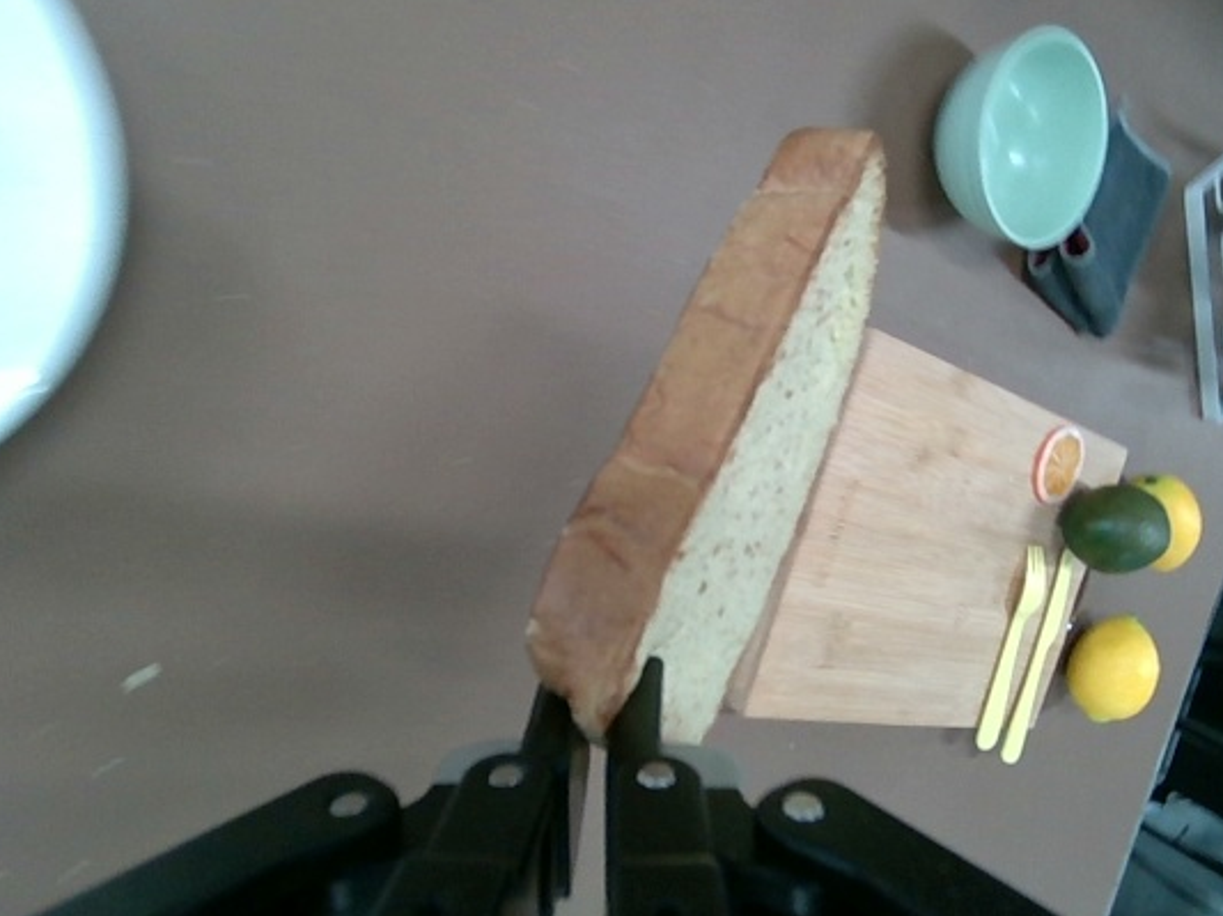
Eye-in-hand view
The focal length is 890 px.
Measuring x from the photo's centre, increasing to the left, is the avocado's horizontal error positive or negative?
Negative

Rotate the picture 90 degrees anticlockwise: which edge, top or bottom, is the rectangular wooden cutting board seen at (898, 588) now closer to?
Top

